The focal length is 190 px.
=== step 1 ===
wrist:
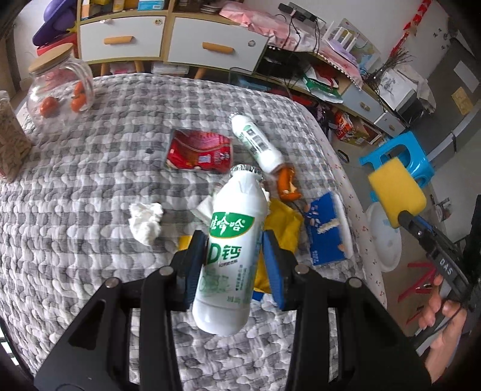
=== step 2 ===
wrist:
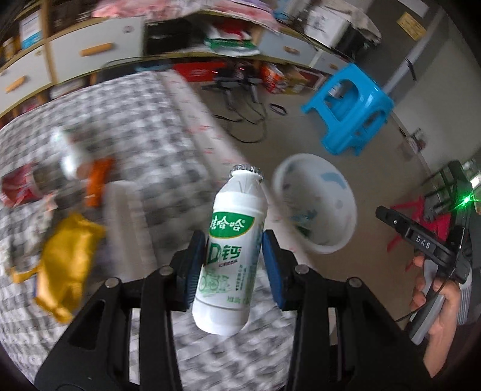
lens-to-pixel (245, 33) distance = 68.1 centimetres
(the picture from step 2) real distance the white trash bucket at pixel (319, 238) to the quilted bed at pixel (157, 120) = 38.9 centimetres
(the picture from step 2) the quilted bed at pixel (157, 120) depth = 25.9 centimetres
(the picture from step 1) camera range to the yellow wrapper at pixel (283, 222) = 21.1 centimetres
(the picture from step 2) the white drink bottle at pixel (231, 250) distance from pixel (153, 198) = 14.3 centimetres
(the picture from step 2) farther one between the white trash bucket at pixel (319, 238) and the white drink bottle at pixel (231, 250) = The white trash bucket
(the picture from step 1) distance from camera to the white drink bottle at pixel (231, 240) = 10.3 centimetres
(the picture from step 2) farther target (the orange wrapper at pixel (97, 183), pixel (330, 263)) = Pixel (330, 263)
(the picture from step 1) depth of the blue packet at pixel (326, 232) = 22.3 centimetres
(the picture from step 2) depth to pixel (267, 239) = 10.7 centimetres
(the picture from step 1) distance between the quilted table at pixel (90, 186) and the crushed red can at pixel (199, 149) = 15.0 centimetres
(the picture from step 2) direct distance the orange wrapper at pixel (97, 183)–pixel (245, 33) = 94.5 centimetres
